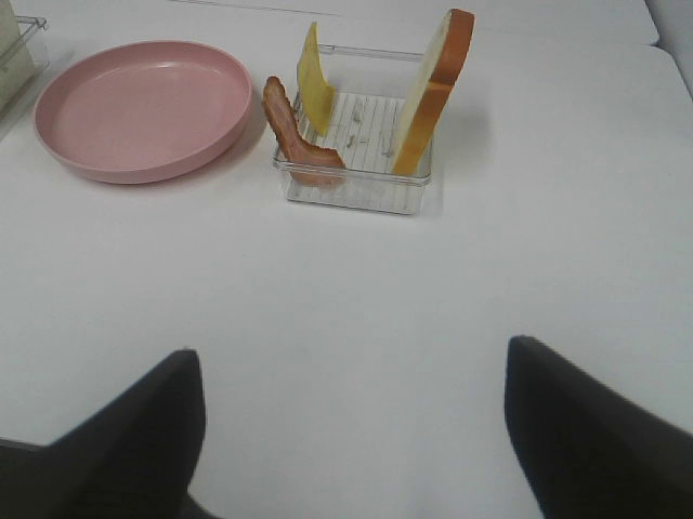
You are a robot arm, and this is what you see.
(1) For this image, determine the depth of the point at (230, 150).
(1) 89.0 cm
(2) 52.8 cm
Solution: (2) 52.8 cm
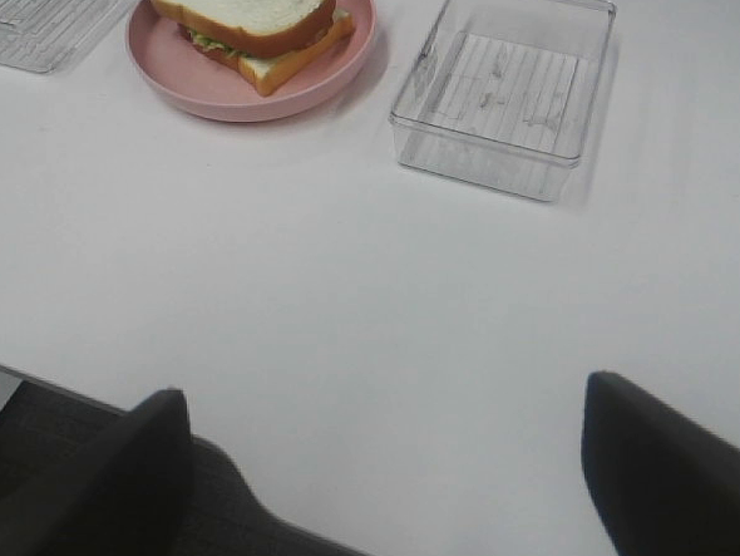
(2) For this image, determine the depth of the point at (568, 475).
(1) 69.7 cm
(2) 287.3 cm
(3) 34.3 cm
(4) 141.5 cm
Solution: (3) 34.3 cm
